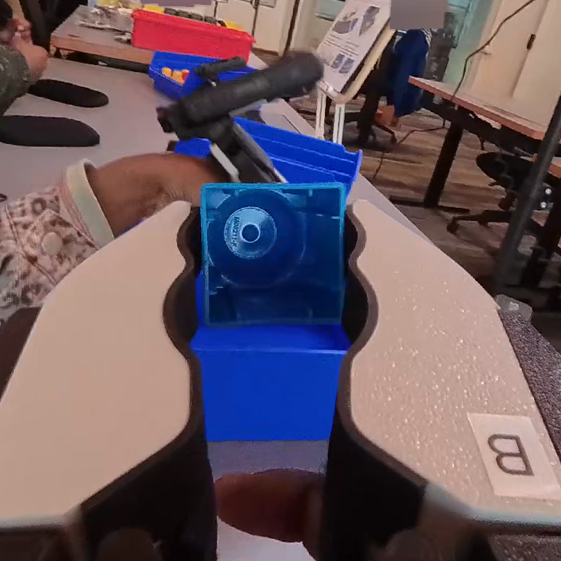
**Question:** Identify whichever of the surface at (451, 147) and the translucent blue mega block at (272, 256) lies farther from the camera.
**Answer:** the surface at (451, 147)

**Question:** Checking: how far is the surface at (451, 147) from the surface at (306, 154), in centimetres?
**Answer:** 259.9 cm

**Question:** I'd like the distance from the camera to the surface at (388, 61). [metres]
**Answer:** 4.370 m

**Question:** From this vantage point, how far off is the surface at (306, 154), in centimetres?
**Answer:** 104.0 cm

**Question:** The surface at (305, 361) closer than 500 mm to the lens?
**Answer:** yes

